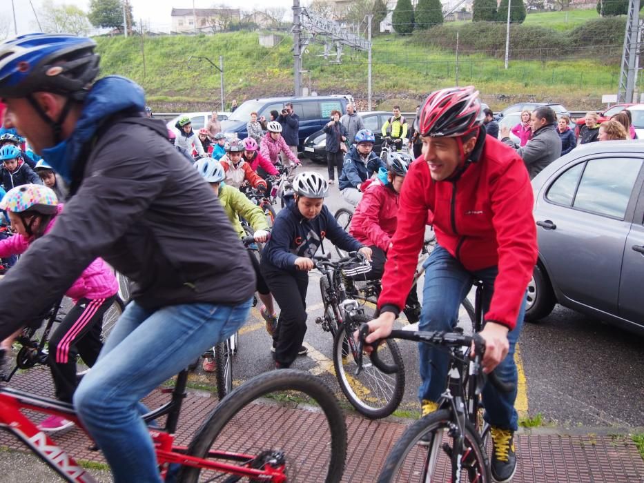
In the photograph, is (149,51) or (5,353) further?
(149,51)

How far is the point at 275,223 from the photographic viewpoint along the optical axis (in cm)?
473

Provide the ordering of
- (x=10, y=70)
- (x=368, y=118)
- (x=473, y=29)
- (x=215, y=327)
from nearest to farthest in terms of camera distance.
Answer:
(x=10, y=70), (x=215, y=327), (x=368, y=118), (x=473, y=29)

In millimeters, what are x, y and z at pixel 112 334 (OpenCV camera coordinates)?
(-891, 394, 2504)

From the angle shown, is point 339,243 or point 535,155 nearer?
point 339,243

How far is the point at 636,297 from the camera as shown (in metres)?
4.42

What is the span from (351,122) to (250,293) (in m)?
15.6

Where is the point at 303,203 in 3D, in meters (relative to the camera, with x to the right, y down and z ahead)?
(-0.15, -0.30, 4.62)

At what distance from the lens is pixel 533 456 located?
11.6ft

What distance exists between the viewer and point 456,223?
2857 mm

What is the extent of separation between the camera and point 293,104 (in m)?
21.1

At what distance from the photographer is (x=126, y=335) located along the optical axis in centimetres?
247

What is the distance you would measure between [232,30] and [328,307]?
81073mm

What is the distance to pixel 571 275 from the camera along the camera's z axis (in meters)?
5.05

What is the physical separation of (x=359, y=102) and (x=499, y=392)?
145ft

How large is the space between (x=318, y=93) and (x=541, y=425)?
47169 millimetres

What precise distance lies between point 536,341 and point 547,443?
5.94 ft

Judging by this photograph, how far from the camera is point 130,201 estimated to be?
1.90 metres

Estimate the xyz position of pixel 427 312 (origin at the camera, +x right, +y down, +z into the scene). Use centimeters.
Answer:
(51, 35, 285)

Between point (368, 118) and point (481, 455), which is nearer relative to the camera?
point (481, 455)

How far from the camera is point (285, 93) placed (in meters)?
50.2

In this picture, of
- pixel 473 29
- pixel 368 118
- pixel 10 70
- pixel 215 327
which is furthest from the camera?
pixel 473 29

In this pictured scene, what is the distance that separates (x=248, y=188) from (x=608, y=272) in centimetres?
582
